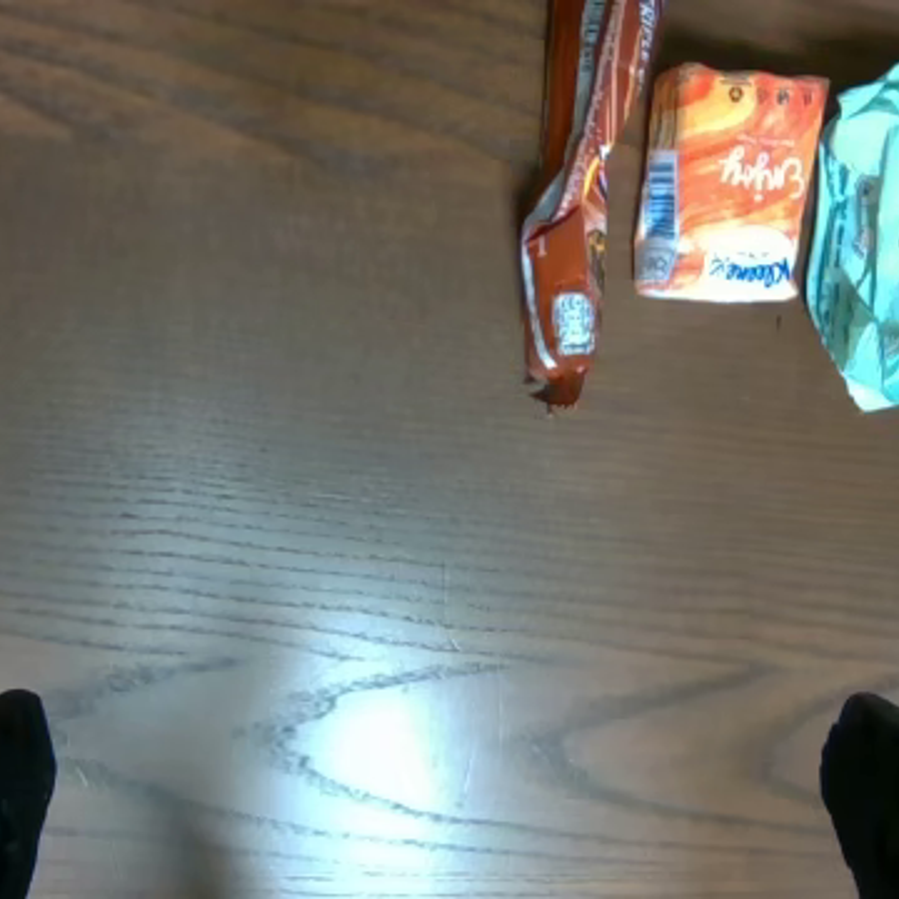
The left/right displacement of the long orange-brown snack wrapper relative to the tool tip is 4.0 cm right.
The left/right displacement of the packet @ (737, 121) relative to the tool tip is 9.6 cm right.
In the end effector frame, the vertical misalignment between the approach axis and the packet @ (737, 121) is 5.4 cm up.
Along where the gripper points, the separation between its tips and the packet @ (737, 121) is 20.6 cm.
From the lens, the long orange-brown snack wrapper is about 25.4 cm away.
